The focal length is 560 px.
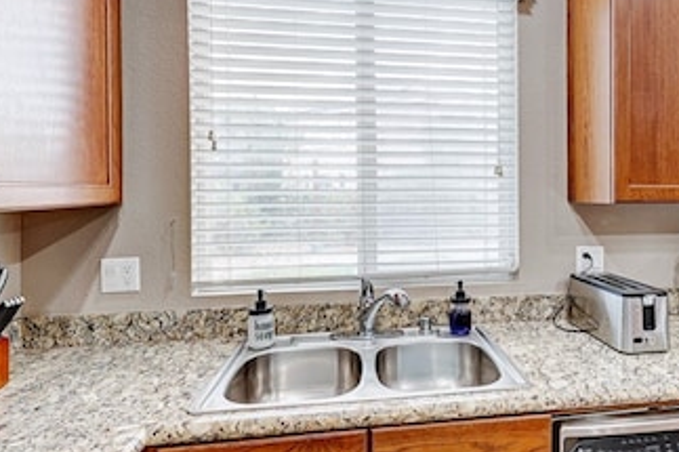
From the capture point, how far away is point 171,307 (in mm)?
1923

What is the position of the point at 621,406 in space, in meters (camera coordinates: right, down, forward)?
(0.69, 0.44, 1.28)

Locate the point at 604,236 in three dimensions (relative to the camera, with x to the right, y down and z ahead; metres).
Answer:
(0.99, 0.04, 1.93)

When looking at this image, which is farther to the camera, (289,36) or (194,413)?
(289,36)

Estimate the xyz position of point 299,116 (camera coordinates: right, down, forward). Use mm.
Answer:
(-116, -364, 1867)

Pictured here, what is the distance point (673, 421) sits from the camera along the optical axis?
128 centimetres

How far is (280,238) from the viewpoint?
1.90 meters

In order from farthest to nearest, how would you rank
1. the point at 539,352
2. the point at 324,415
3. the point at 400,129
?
the point at 400,129 > the point at 539,352 > the point at 324,415

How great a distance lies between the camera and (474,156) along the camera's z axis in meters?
1.91

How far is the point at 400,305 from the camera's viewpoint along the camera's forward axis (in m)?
1.83

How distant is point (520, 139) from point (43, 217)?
5.14ft

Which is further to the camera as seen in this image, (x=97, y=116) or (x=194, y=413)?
(x=97, y=116)

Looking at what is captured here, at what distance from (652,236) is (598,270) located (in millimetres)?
256

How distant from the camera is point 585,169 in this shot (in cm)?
177

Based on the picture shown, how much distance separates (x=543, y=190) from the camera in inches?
75.6

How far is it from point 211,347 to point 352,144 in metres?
0.77

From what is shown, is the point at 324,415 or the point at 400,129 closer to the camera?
the point at 324,415

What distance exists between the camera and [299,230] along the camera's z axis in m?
1.90

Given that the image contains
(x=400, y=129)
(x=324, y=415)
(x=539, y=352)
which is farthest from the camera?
(x=400, y=129)

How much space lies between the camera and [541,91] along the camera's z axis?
1.89m

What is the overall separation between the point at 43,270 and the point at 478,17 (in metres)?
1.62

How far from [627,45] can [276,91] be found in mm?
1120

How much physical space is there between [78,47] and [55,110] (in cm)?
22
